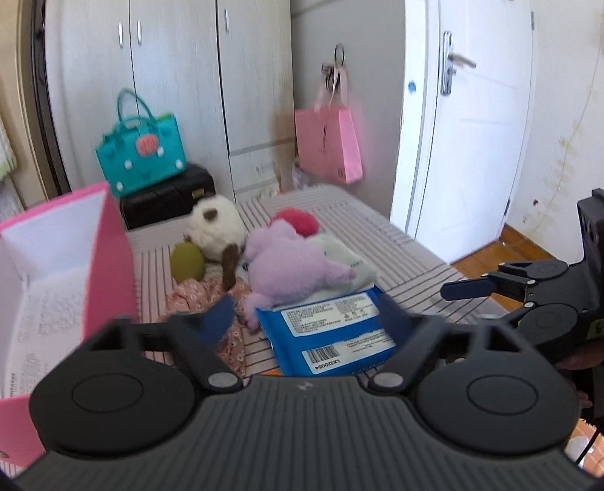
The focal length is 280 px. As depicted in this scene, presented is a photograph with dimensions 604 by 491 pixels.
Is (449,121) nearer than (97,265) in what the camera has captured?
No

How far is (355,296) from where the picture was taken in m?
0.25

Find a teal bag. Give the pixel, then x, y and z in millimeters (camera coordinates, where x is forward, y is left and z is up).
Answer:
(140, 151), at (743, 506, 254)

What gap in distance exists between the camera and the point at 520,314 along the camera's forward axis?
0.14 m

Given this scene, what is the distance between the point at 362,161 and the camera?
0.92 metres

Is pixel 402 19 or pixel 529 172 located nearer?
pixel 402 19

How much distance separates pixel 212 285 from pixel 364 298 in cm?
14.4

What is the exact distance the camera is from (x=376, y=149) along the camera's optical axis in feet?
2.77

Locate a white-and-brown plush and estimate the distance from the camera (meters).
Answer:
[215,227], 0.294 meters

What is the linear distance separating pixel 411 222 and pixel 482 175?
44.2 cm

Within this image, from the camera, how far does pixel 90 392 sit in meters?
0.04

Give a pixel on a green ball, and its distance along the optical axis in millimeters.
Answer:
(188, 264), 273 millimeters

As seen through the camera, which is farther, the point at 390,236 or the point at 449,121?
the point at 449,121

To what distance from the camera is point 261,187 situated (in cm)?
129.4

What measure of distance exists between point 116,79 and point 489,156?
148.6cm

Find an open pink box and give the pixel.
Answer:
(57, 264)

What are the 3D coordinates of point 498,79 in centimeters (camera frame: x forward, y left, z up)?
(78.9, -77.4, 60.9)

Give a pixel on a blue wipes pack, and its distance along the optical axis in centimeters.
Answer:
[332, 332], 21.2 centimeters

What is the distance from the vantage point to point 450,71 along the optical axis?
2.207ft

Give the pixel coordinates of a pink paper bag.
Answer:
(328, 144)

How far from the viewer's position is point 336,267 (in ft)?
0.81

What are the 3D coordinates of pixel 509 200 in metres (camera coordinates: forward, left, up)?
(1.235, -1.128, 0.182)

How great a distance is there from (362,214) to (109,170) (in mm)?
776
